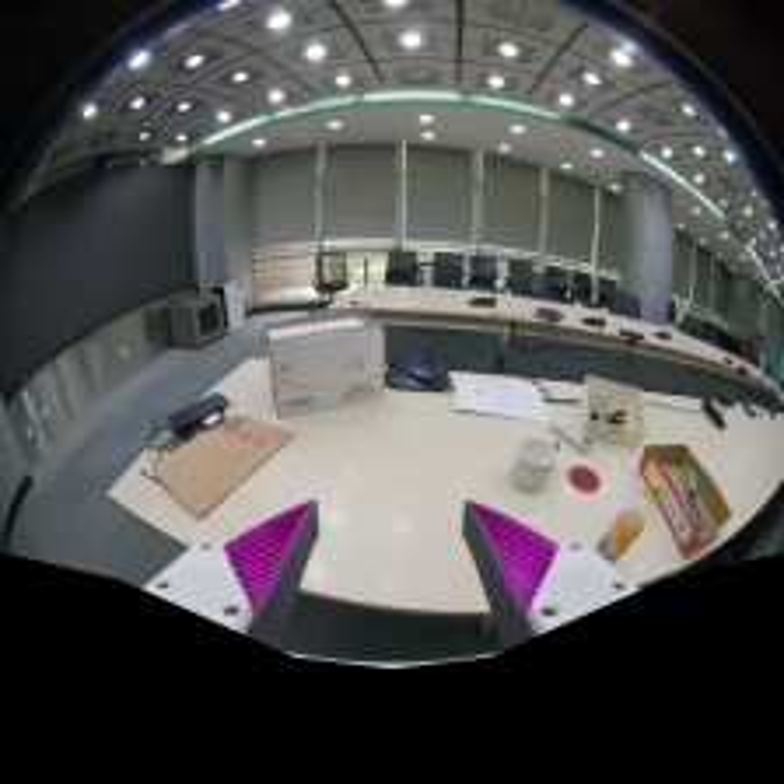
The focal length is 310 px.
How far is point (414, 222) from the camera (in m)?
4.740
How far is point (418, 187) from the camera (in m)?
4.423
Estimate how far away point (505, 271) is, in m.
5.147
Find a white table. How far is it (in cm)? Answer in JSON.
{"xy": [386, 474], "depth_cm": 64.0}
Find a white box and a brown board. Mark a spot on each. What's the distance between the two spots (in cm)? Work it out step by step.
White box: at (323, 362), depth ≈ 78.9 cm
Brown board: at (218, 460), depth ≈ 63.6 cm
Difference in the image plane ≈ 33.8 cm
Depth difference = 78.9 - 63.6 = 15.3 cm
Distance = sqrt(difference in the image plane^2 + depth difference^2) = sqrt(33.8^2 + 15.3^2) = 37.1 cm
